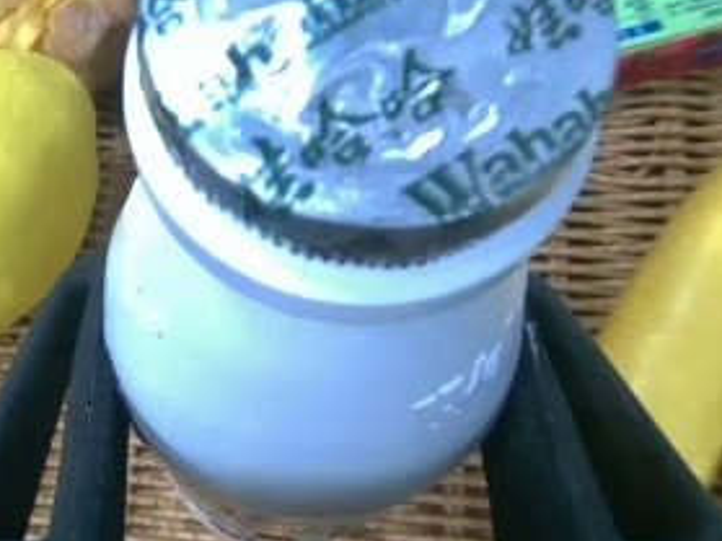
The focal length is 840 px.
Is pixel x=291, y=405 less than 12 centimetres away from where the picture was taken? Yes.
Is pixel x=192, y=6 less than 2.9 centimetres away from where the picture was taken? No.
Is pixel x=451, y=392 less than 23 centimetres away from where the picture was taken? Yes.
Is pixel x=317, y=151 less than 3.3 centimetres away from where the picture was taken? No.
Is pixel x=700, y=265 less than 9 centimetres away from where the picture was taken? No.
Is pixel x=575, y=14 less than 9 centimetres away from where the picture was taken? Yes.
